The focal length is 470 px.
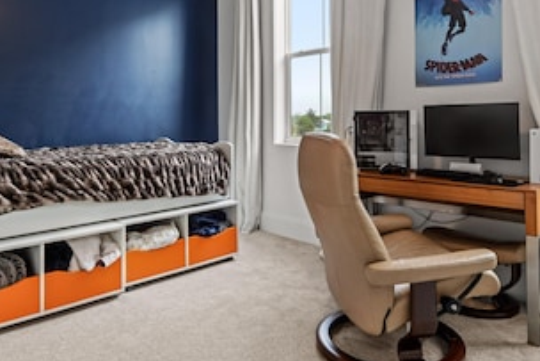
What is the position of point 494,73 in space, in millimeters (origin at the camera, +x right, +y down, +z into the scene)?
(1295, -624, 2663)

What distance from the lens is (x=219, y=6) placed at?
14.8ft

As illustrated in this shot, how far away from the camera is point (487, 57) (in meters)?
2.68

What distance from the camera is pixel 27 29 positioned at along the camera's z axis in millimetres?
3368

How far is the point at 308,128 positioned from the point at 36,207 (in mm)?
2274

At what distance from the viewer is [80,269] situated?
2.64 metres

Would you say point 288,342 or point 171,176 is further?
point 171,176

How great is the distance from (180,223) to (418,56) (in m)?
1.91

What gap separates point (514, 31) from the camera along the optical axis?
2549 millimetres

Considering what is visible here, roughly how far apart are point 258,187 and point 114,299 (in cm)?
179

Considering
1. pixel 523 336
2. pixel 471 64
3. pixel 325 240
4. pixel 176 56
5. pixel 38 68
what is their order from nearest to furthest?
pixel 325 240, pixel 523 336, pixel 471 64, pixel 38 68, pixel 176 56

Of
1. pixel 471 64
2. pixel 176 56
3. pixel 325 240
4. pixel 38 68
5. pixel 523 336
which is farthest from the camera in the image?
pixel 176 56

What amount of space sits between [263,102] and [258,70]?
11.5 inches

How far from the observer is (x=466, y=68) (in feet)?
9.12

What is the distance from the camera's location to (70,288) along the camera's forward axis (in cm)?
262

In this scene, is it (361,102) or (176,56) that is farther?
(176,56)

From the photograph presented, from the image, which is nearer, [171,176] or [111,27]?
[171,176]

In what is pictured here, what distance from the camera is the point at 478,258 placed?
5.76ft

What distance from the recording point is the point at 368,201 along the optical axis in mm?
3036

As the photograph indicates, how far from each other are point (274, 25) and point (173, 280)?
2269 millimetres

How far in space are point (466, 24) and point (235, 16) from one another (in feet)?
7.32

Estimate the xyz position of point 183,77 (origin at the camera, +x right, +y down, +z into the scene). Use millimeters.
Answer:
(-811, -992, 4380)

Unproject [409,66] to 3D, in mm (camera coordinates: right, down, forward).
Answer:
(929, -768, 3071)
